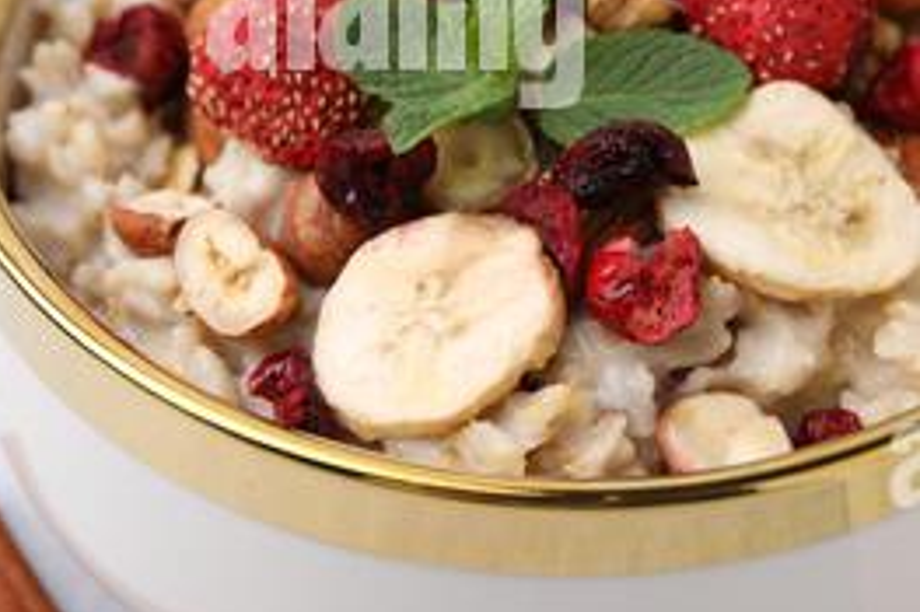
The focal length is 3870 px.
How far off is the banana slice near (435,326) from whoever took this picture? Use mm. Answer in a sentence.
I'd say 435 mm.
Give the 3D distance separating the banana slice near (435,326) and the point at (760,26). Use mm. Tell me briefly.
Estimated: 55 mm.
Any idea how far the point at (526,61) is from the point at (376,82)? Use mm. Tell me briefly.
Estimated: 18 mm.
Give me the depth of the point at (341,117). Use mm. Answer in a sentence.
I'd estimate 455 mm.
